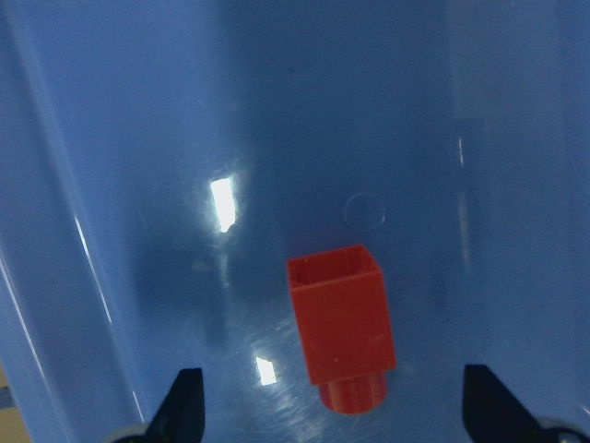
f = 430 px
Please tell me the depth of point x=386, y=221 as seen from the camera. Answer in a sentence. In camera coordinates, point x=386, y=221 has a depth of 0.184 metres.
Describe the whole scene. A red block-like piece with a square open top and a rounded lower end sits in a blue bin. Two dark gripper fingertips show at the bottom of the view, one on each side of the piece. Bright reflections of light shine on the blue surface.
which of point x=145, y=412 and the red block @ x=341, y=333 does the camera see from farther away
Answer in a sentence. Measured from the camera, the farther of point x=145, y=412 and the red block @ x=341, y=333 is point x=145, y=412.
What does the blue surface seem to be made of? Smooth, shiny plastic
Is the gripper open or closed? The gripper is open.
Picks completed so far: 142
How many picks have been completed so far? 142 picks
